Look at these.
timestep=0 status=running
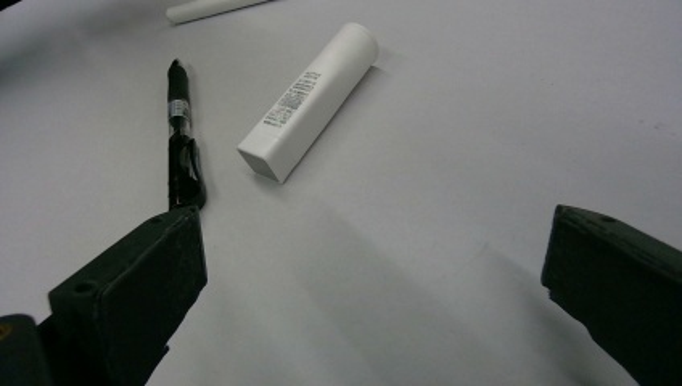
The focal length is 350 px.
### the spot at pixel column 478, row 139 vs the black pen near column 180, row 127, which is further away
black pen near column 180, row 127

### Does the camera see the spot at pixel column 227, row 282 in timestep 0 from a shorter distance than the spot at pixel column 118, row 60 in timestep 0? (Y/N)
Y.

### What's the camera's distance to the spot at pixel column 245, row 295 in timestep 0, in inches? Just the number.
5.1

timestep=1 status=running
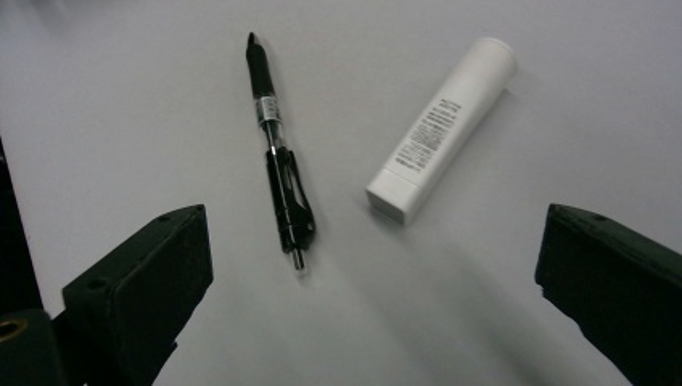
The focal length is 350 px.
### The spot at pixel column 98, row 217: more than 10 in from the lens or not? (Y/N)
N.

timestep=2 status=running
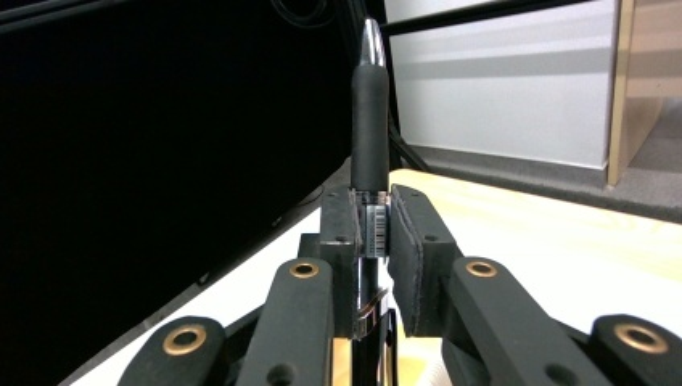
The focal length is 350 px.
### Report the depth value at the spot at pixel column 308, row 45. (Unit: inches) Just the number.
51.0

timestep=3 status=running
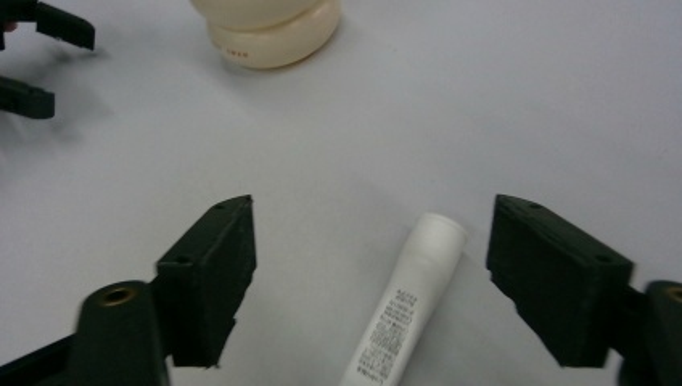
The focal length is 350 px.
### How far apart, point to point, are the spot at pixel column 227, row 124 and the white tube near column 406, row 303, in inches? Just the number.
6.7

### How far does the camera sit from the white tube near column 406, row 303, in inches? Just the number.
5.5

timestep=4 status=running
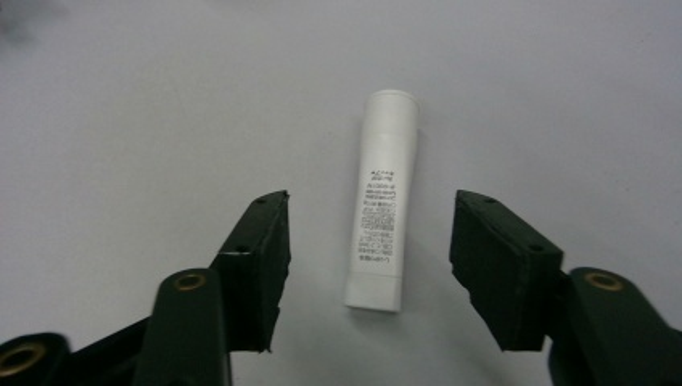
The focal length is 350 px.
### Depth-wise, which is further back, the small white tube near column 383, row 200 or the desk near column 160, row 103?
desk

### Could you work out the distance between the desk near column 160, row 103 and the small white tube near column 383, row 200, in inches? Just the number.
5.6

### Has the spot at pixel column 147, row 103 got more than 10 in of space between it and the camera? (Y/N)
N.

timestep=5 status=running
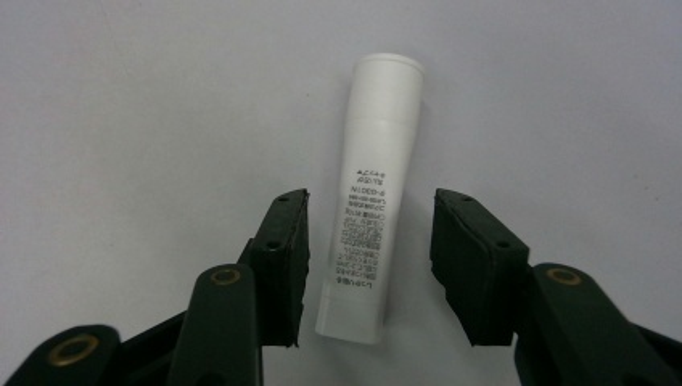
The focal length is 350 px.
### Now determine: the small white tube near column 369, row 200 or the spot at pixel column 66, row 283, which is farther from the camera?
spot at pixel column 66, row 283

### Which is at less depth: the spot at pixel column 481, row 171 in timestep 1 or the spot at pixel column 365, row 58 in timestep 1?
spot at pixel column 481, row 171 in timestep 1

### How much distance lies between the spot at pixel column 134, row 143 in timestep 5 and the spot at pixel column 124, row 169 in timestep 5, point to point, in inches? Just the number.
0.4

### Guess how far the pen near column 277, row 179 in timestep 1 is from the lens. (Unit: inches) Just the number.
6.1

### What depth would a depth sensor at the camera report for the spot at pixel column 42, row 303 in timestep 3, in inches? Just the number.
7.5

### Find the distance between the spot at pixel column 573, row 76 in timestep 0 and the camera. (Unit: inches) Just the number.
6.0

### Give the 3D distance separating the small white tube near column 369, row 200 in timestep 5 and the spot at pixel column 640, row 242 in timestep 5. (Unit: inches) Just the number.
3.7

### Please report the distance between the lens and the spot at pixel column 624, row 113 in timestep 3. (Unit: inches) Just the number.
7.6

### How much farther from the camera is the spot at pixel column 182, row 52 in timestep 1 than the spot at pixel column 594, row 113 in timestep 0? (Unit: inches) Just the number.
3.2

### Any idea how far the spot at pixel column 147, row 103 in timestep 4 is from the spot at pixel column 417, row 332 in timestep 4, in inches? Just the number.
7.2

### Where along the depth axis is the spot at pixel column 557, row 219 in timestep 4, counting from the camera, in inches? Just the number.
5.5

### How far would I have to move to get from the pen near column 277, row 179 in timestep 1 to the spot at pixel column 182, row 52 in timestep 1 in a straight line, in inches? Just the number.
5.1

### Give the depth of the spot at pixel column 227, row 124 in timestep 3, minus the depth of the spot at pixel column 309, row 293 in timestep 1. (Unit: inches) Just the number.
3.9

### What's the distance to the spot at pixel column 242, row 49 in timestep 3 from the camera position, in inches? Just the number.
9.4

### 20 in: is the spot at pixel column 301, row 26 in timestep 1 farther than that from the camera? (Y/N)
N.

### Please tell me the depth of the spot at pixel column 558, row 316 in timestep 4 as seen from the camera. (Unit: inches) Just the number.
2.6

